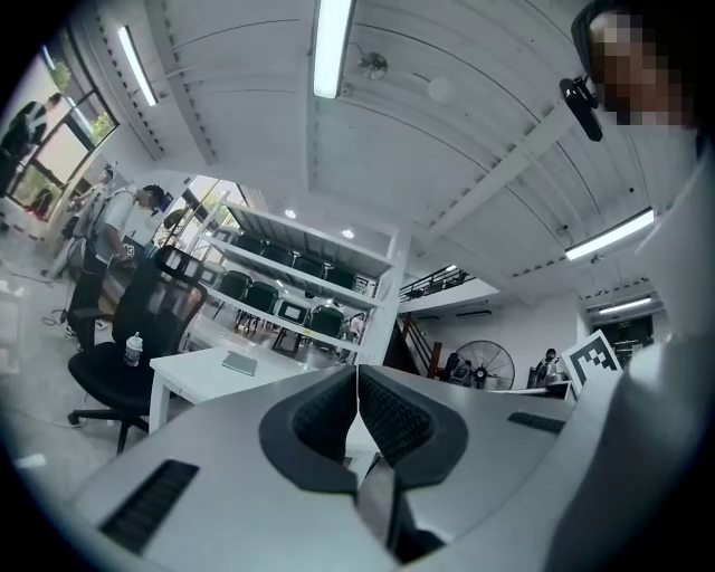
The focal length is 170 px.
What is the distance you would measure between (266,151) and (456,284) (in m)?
6.206

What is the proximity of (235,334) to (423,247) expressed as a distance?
3.073 metres

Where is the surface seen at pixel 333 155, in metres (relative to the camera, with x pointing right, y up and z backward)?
(-0.351, 1.663, -1.881)

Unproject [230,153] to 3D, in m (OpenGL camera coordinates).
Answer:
(-2.120, 2.124, -1.939)

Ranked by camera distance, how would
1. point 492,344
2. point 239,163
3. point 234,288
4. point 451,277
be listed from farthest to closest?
point 451,277
point 239,163
point 492,344
point 234,288

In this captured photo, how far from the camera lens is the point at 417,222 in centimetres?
261.0

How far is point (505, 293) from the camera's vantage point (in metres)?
3.267

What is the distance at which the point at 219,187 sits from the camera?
4381mm

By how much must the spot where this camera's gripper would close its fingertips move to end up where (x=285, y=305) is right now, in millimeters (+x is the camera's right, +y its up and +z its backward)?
(-704, -155, -1374)

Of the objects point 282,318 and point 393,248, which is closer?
point 282,318

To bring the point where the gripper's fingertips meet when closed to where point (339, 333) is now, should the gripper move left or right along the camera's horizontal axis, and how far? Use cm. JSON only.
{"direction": "left", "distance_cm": 21.0}

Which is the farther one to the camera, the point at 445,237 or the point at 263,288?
the point at 445,237

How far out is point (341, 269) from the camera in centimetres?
169.5

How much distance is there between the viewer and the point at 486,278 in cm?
297.2

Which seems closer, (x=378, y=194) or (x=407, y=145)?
(x=407, y=145)

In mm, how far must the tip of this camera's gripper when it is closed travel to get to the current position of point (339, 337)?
1551

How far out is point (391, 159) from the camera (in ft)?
5.688

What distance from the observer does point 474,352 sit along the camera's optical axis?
1929 millimetres

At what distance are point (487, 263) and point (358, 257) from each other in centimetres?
275.4

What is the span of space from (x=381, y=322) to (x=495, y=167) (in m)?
2.234

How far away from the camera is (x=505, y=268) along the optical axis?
279.2cm

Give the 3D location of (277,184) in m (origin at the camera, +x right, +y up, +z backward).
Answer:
(-1.340, 1.595, -2.349)

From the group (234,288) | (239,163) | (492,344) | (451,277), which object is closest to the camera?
(234,288)

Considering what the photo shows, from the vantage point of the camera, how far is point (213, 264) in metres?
1.446

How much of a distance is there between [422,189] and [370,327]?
6.326 ft

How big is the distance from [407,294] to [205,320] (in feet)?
23.033

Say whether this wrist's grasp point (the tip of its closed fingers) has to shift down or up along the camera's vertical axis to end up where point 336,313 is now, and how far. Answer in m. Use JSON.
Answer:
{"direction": "down", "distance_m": 0.238}
